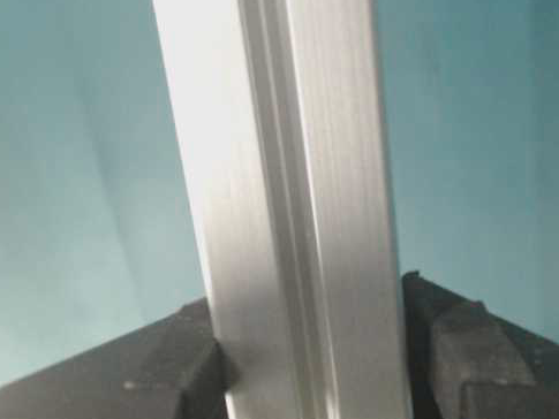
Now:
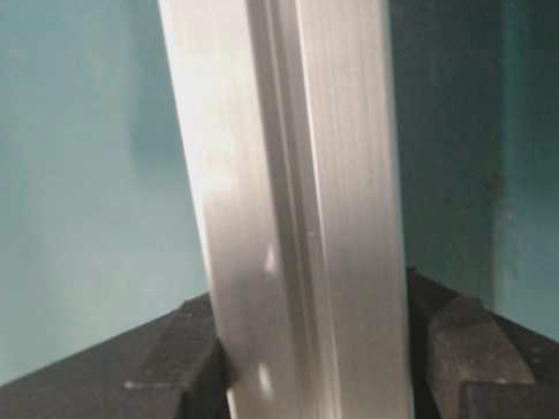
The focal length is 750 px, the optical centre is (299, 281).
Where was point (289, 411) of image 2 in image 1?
moved
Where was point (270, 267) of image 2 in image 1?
moved
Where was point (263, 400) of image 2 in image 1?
moved
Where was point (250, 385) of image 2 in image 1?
moved
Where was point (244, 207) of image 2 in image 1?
moved
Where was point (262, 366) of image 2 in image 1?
moved
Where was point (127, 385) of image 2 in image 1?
on the gripper
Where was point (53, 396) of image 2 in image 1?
on the gripper
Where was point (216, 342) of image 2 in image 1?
on the gripper
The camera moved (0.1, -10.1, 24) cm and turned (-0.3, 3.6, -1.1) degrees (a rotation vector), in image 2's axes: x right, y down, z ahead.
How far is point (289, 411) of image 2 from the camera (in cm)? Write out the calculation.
Match in image 1: it moved, so can't triangulate
Depth ≈ 11.5 cm
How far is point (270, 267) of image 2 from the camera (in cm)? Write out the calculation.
Match in image 1: it moved, so can't triangulate
Depth ≈ 10.7 cm
